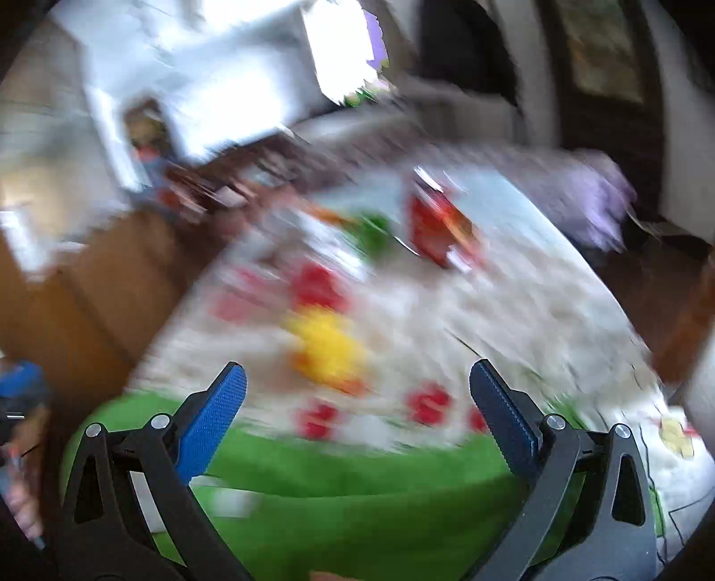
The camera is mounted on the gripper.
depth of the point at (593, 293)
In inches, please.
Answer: 6.6 inches
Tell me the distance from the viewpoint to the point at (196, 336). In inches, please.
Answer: 10.9 inches
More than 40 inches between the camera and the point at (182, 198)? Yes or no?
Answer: Yes
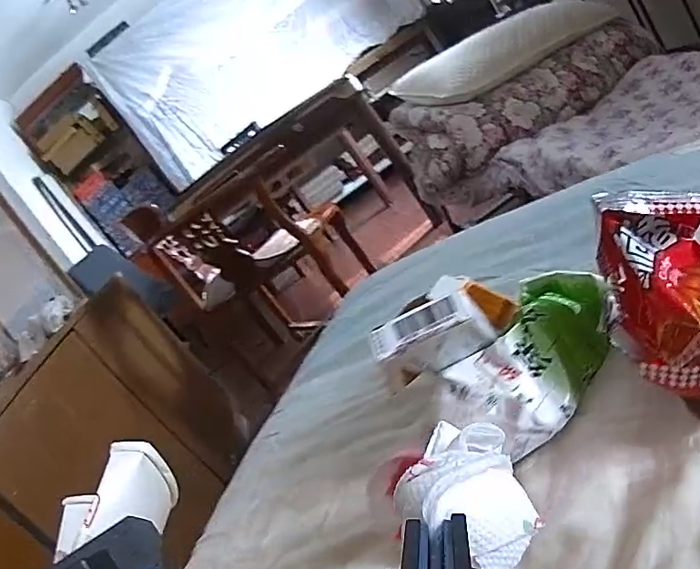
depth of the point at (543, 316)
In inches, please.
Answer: 10.4 inches
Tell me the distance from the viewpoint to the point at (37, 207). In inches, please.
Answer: 127.1 inches
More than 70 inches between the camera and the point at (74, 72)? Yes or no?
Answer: Yes
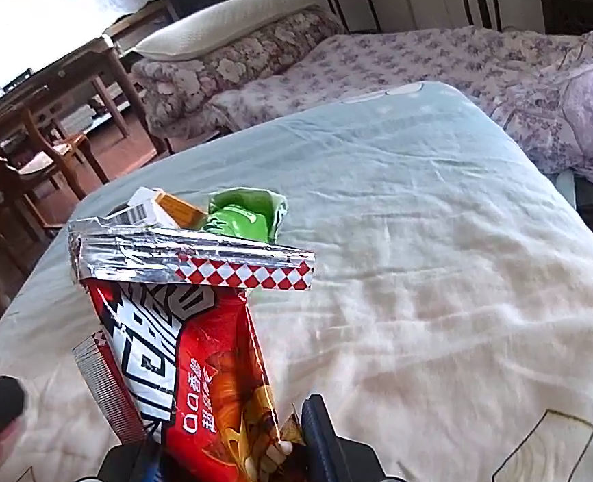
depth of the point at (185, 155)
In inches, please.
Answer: 18.1 inches
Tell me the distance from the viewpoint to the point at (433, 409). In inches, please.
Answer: 6.0 inches
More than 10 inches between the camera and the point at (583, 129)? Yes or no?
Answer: Yes
